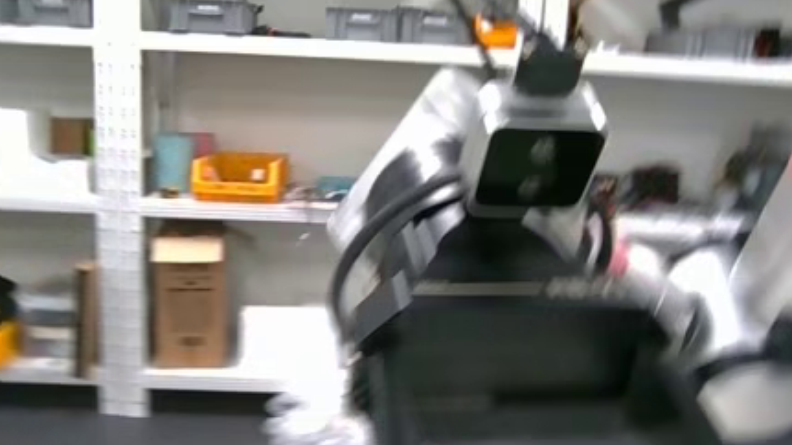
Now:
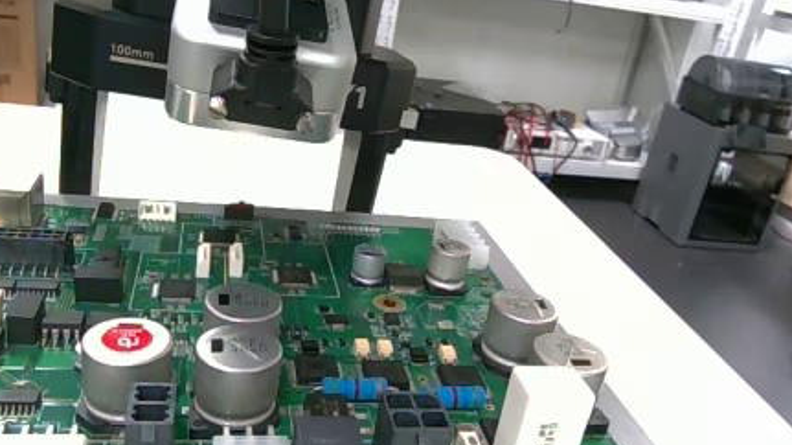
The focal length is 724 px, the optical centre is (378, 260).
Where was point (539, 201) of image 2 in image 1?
out of view
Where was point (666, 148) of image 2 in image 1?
out of view
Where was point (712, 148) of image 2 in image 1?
out of view
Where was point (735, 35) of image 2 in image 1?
out of view
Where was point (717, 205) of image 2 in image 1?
out of view
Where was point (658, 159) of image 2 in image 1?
out of view
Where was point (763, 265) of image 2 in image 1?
out of view
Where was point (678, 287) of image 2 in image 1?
out of view
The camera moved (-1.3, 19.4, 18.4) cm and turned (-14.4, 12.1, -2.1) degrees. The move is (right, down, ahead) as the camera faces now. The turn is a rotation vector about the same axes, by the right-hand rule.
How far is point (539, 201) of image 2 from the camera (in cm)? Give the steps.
Same point in image 1: out of view, so can't triangulate
Depth by eye: about 78.7 cm
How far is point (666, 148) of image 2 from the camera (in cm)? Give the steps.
Same point in image 1: out of view, so can't triangulate
Depth by eye: about 270.1 cm
